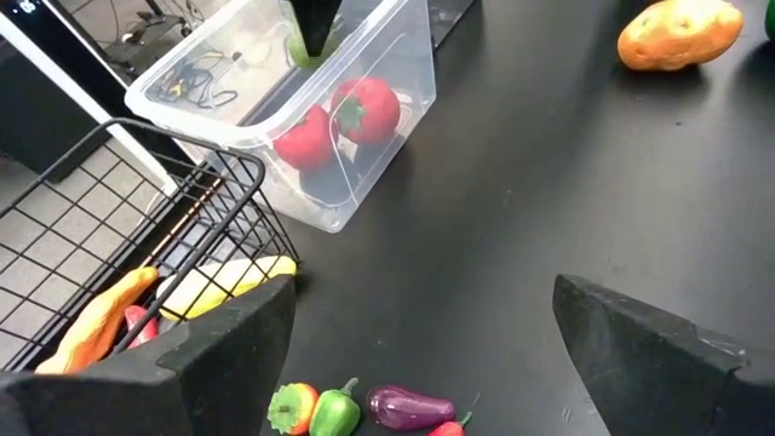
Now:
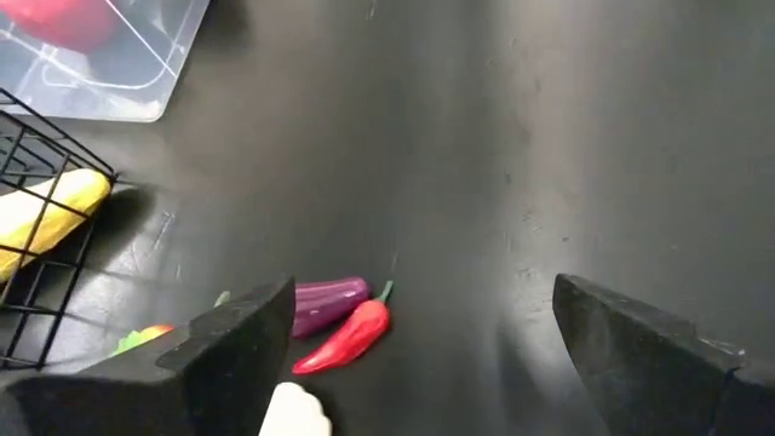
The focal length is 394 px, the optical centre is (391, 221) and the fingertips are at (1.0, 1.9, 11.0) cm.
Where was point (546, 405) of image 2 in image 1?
out of view
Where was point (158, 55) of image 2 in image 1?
[350, 185]
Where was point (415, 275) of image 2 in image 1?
[491, 414]
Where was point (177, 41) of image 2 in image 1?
[365, 178]
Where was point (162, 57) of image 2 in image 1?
[352, 187]
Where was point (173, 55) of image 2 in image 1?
[360, 187]
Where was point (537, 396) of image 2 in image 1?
out of view
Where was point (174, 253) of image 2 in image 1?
[326, 331]
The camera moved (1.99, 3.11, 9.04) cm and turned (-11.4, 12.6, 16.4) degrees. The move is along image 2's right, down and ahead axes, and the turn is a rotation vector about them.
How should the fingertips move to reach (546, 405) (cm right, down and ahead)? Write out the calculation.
Same point in image 1: out of view, so can't triangulate
Estimated depth: about 16.4 cm
Right of the camera: about 6.6 cm
Down from the camera: about 7.7 cm
From the fingertips = (right, down, depth) - fingertips = (6.6, 7.7, 16.4) - (1.0, 1.9, 11.0) = (5.6, 5.8, 5.4) cm
Would the fingertips close on that exact spot? no
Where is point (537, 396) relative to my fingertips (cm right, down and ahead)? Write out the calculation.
Same point in image 1: out of view, so can't triangulate
Estimated depth: about 16.5 cm
Right of the camera = (x - centre x) * depth / focal length = (537 - 391) * 16.5 / 394 = 6.1 cm
Down from the camera = (y - centre y) * depth / focal length = (396 - 221) * 16.5 / 394 = 7.3 cm
From the fingertips = (right, down, depth) - fingertips = (6.1, 7.3, 16.5) - (1.0, 1.9, 11.0) = (5.1, 5.4, 5.5) cm
Would the fingertips close on that exact spot? no
